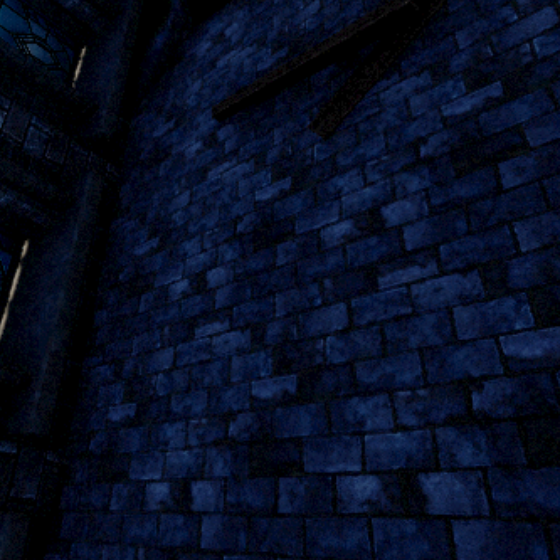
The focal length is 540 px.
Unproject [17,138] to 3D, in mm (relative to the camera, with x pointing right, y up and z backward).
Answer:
(-2548, 1366, -4758)

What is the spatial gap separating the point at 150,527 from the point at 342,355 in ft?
5.70

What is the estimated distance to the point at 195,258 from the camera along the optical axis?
14.7 feet

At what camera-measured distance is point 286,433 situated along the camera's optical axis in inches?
132

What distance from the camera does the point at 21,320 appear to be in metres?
4.58

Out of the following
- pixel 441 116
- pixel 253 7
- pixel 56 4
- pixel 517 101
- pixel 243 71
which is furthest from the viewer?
pixel 56 4

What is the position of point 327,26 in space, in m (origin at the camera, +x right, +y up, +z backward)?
(0.41, 2.21, -4.53)

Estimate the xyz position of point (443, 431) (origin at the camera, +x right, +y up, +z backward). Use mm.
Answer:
(729, -675, -2859)

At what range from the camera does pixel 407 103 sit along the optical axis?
12.1 ft

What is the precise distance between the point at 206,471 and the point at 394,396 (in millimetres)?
1344

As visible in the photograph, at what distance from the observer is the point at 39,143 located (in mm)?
4961

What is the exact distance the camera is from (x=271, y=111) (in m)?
4.56

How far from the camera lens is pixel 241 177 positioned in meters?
4.49

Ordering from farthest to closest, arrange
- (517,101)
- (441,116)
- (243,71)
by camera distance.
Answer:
1. (243,71)
2. (441,116)
3. (517,101)

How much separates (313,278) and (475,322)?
40.8 inches

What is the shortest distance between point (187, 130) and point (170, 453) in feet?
10.1

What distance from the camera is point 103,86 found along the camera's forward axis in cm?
564

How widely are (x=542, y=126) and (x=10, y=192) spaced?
13.6 ft

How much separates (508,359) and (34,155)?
4.34 meters

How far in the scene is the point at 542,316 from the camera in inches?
109

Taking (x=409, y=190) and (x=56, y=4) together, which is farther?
(x=56, y=4)

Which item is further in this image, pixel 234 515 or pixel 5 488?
pixel 5 488

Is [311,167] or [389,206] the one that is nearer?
[389,206]
